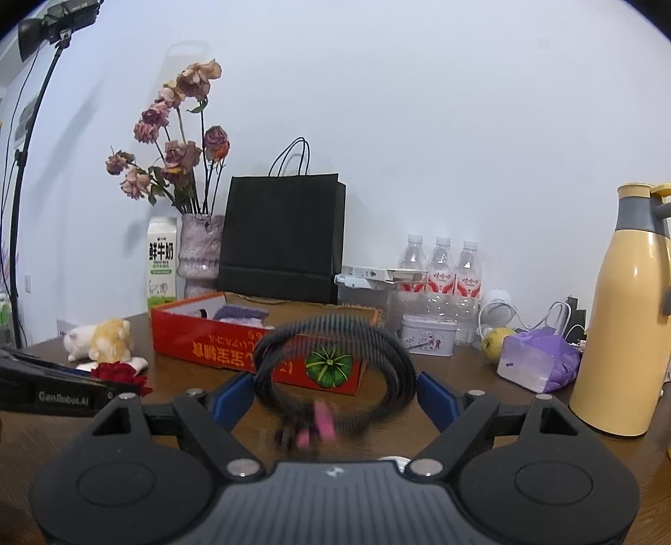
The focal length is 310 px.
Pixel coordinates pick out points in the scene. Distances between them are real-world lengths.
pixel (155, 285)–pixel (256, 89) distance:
57cm
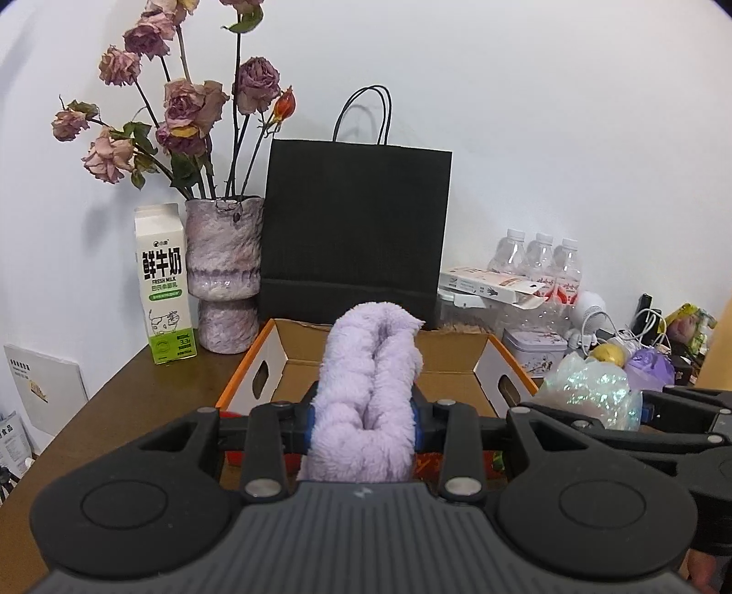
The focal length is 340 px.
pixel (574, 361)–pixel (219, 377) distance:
43cm
